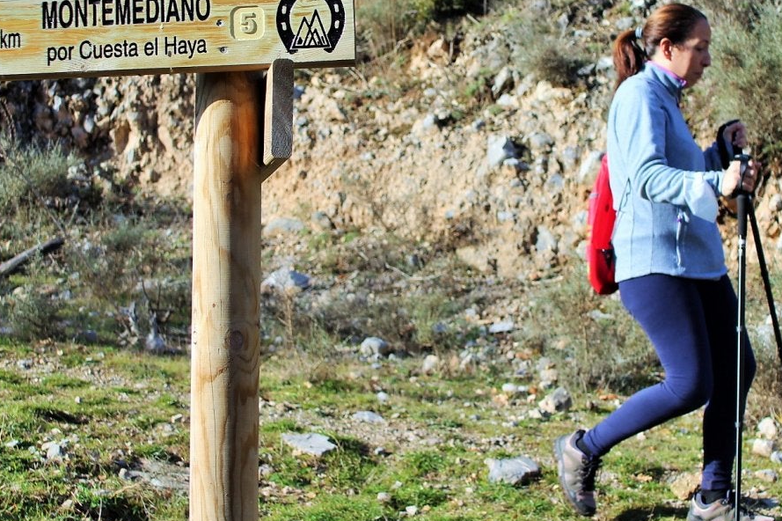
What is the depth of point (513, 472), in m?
4.980
